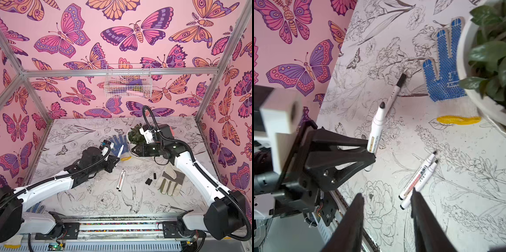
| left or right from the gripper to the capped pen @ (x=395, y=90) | Right |
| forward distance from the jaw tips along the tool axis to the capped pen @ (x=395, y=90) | 31.7 cm |
